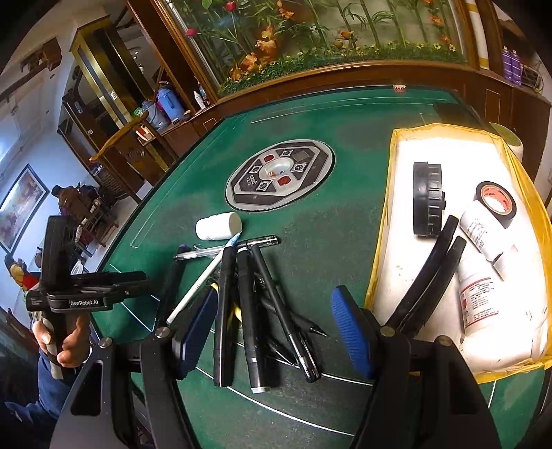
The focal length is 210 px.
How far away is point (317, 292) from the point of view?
0.189 metres

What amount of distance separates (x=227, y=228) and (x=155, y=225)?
0.250m

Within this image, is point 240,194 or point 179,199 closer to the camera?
point 240,194

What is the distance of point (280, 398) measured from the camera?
0.447 feet

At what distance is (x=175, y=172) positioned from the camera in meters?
0.562

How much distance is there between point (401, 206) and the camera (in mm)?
201

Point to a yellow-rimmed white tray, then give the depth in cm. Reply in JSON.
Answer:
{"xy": [386, 207], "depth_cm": 16.6}

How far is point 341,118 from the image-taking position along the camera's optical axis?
391mm

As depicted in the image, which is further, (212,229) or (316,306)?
(212,229)

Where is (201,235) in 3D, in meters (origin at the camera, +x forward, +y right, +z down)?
(0.278, -0.100, 0.004)

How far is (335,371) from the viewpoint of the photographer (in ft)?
0.450

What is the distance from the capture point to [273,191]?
0.306 m

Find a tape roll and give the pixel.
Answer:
(495, 203)

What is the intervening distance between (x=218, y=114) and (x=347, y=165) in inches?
58.31

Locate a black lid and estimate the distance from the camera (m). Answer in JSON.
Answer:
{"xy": [427, 203], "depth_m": 0.139}

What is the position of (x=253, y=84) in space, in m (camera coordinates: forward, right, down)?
(1.178, -0.145, -1.002)

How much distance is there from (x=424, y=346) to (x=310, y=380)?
106mm

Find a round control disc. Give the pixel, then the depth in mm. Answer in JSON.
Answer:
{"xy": [279, 174], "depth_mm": 330}

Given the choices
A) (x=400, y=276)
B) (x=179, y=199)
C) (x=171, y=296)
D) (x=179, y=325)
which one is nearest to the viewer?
(x=179, y=325)

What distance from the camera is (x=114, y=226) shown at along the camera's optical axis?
8.893 ft

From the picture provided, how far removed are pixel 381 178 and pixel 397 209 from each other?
6.3cm
